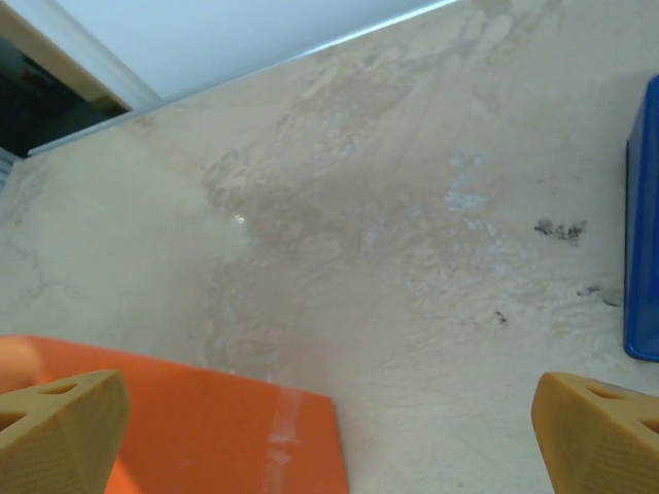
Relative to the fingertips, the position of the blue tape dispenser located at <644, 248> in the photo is higher.
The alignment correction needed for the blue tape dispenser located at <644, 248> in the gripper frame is 6.7 inches right and 1.1 inches down.
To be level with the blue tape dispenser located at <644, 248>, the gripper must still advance 5.0 inches.
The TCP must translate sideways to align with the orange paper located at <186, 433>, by 2.3 inches left.
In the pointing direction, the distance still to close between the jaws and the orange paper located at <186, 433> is 1.6 inches.
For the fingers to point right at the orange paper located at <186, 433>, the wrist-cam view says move down.
